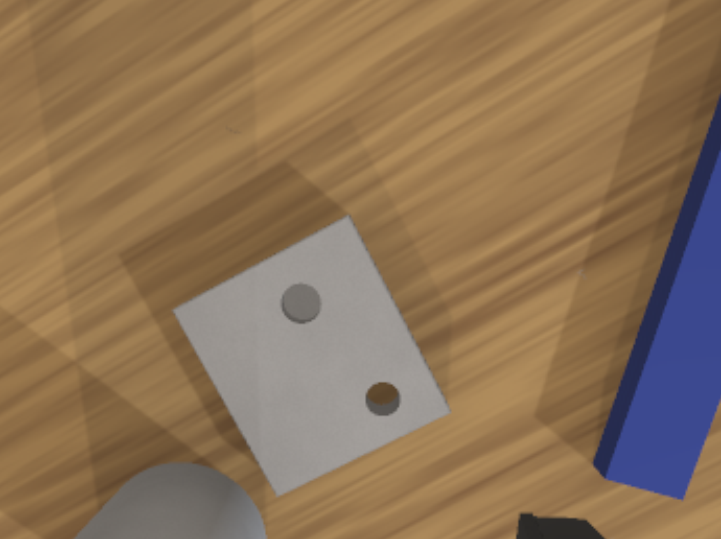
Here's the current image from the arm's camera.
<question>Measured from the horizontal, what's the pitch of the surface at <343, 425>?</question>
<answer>0 degrees</answer>
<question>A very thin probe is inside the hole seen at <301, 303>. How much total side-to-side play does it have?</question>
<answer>0.012 meters</answer>
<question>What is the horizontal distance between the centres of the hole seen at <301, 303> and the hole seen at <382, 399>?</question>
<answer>0.038 meters</answer>
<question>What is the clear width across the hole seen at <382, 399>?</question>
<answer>0.011 meters</answer>
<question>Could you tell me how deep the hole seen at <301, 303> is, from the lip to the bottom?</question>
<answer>0.007 meters</answer>
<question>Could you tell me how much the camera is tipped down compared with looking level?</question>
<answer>85 degrees</answer>
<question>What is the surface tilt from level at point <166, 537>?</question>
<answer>89 degrees</answer>
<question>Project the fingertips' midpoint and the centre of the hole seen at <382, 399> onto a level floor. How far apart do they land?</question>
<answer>0.028 meters</answer>
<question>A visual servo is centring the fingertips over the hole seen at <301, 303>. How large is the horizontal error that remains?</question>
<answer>0.017 meters</answer>
